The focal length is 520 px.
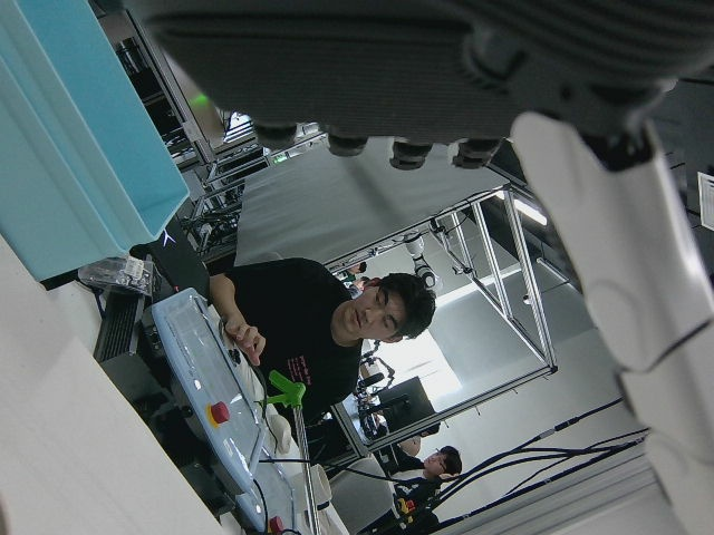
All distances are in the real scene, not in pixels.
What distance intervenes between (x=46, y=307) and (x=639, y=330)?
53.5 centimetres

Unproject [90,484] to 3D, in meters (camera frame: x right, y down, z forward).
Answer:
(-0.234, 0.192, 0.449)

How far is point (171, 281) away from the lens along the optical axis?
3.211 ft

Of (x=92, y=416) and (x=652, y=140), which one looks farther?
(x=92, y=416)

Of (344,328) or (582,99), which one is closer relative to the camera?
(582,99)

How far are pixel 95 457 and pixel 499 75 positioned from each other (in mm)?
515

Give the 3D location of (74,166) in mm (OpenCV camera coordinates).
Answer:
(-255, -89, 462)

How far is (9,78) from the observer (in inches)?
16.73

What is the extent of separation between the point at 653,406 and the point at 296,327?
1.432 m

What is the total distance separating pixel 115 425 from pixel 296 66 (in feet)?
1.763

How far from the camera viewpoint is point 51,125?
1.472 ft

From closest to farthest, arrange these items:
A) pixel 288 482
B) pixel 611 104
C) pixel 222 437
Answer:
pixel 611 104 < pixel 222 437 < pixel 288 482

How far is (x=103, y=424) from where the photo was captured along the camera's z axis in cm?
50.2

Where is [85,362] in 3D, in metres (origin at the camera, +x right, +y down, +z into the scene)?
(-0.273, 0.098, 0.514)

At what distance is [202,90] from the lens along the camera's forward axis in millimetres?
90

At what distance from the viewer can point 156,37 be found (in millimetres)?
78

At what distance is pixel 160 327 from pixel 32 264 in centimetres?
23.0

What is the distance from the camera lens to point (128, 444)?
0.530 metres

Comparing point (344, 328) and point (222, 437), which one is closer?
point (222, 437)

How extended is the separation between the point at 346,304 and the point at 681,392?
57.04 inches

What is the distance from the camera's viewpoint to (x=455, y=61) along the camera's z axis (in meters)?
0.077

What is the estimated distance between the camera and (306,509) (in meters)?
1.046

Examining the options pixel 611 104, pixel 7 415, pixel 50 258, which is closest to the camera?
pixel 611 104
